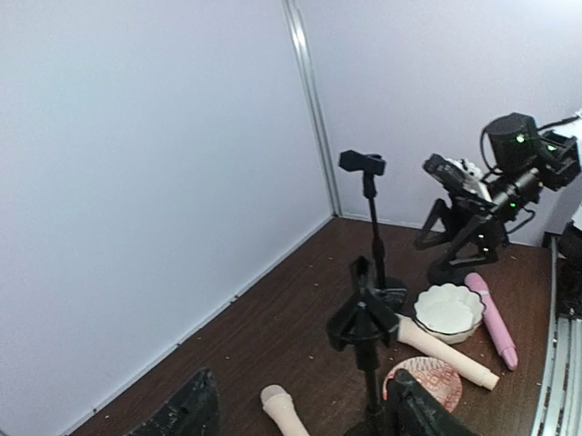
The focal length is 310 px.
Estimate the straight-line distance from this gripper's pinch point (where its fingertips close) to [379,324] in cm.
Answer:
11.6

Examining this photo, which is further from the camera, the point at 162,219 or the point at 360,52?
the point at 360,52

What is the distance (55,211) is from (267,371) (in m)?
0.509

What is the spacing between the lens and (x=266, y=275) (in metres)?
0.833

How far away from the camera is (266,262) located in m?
0.881

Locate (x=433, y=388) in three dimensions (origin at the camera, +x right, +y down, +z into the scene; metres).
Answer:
(0.213, 0.255, 0.408)

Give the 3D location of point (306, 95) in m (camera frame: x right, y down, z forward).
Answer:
(0.024, -0.422, 0.925)

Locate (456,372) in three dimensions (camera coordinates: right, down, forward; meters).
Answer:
(0.234, 0.217, 0.380)

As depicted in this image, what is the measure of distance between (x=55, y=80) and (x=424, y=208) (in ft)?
3.249

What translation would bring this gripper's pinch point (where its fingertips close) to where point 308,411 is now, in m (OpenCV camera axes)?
(0.016, 0.252, 0.352)

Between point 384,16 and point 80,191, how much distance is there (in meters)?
0.829

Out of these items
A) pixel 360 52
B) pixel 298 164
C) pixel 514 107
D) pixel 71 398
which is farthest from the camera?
pixel 298 164

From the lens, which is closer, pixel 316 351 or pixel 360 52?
pixel 316 351

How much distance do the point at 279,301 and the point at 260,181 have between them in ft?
1.076

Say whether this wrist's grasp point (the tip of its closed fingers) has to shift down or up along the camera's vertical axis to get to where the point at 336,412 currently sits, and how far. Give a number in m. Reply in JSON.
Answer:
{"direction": "down", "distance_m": 0.248}

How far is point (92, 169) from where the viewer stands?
497mm

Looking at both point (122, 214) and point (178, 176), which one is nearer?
point (122, 214)

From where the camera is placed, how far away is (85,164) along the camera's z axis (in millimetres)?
484

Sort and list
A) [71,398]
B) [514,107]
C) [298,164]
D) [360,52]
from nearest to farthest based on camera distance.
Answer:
[71,398], [514,107], [360,52], [298,164]

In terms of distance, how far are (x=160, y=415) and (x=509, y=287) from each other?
0.702 m

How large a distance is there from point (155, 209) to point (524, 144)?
2.196 ft

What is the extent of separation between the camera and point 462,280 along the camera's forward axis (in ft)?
1.958

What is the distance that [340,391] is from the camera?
465 mm

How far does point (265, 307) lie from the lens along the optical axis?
0.713 meters

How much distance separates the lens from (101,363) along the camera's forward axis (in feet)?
1.736

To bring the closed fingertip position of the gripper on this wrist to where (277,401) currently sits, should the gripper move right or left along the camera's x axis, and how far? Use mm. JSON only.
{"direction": "left", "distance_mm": 34}

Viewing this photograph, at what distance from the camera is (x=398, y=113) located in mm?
789
